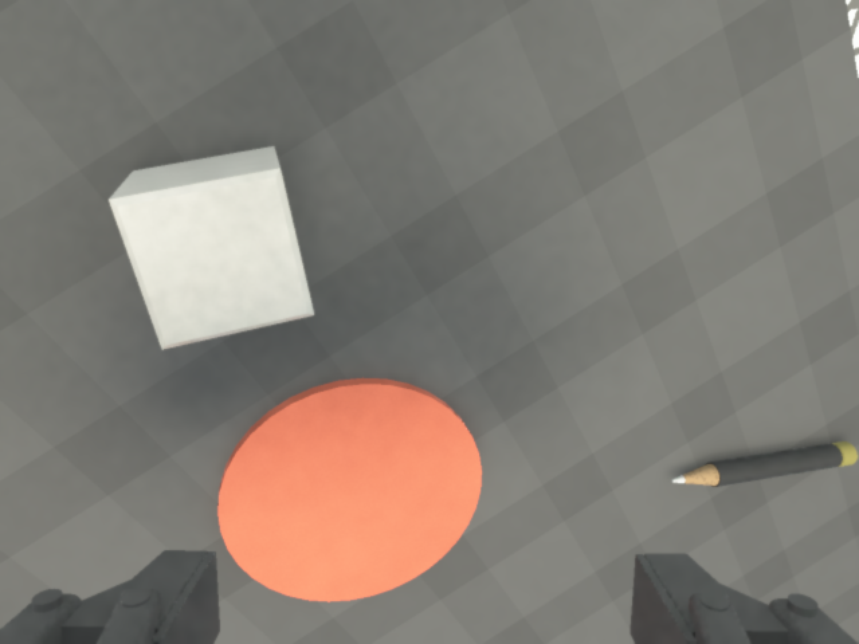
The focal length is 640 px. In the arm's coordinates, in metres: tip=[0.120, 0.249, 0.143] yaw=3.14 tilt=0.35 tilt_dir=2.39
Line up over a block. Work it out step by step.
Block: at (212, 246)
Spot straight below the gripper: (363, 404)
Error right in the picture ≈ -0.035 m
Error up in the picture ≈ 0.063 m
Picture right, in the arm's axes = (cos(yaw), sin(yaw)) = (cos(3.14), sin(3.14)) = (-1.000, 0.002)
Picture up, in the arm's axes = (-sin(yaw), cos(yaw)) = (-0.002, -1.000)
Move = error right × picture right + error up × picture up = -0.035 × (-1.000, 0.002) + 0.063 × (-0.002, -1.000) = (0.035, -0.063) m
New position = tip + move = (0.120, 0.249) + (0.035, -0.063) = (0.155, 0.186) m
Distance to move = √(0.035² + (-0.063)²) = 0.072 m
Lined up before the move (within 0.02 m)? 0.072 ≥ 0.02, so no
